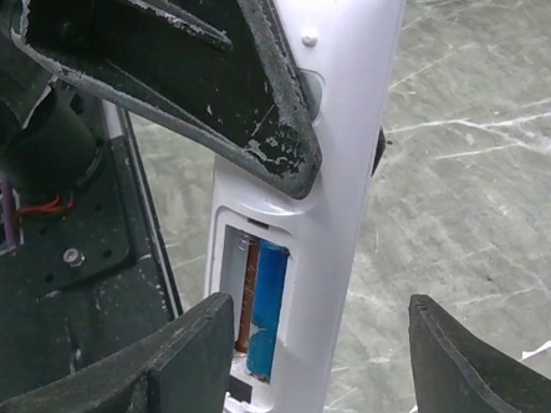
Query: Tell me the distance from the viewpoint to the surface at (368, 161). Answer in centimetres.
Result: Approximately 13.6 centimeters
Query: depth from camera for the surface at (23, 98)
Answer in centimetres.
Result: Approximately 31.4 centimeters
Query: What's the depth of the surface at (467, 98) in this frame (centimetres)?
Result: Approximately 37.4 centimeters
